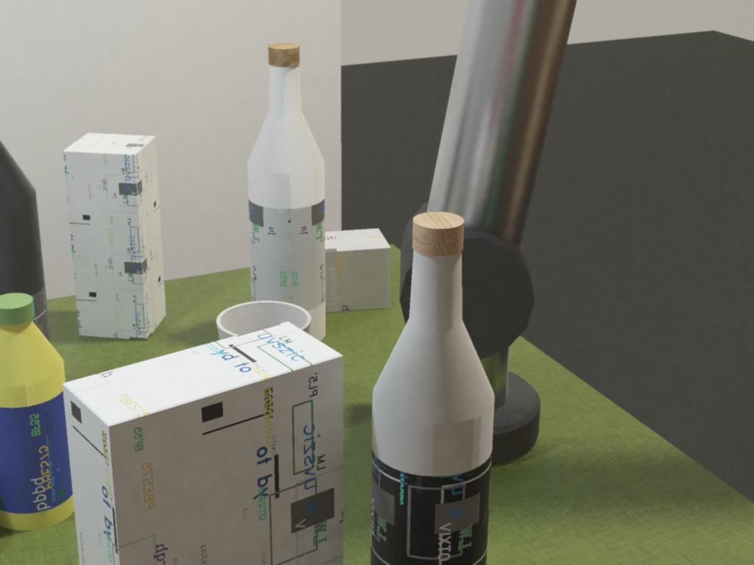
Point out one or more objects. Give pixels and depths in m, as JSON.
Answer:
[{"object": "bottle", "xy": [432, 419], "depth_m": 0.749}]

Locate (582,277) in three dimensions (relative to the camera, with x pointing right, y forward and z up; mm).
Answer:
(579, 3555, 14)

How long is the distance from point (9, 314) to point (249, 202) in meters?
0.369

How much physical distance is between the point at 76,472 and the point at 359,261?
636mm

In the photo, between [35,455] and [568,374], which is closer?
[35,455]

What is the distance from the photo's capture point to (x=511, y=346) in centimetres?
129.0

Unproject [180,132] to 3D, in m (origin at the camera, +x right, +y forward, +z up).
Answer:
(-0.247, 1.584, 0.188)

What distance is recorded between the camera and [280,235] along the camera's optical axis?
1.233 m

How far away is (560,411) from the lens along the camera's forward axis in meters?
1.160

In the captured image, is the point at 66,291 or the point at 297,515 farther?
the point at 66,291

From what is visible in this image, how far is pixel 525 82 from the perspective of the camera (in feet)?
3.171

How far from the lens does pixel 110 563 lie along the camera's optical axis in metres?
0.737

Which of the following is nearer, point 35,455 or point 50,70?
point 35,455

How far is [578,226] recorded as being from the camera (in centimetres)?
395.7

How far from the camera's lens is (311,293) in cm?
126.7

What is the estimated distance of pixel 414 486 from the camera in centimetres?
76.8

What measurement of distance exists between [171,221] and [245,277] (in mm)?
212

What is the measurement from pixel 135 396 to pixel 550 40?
0.439 meters
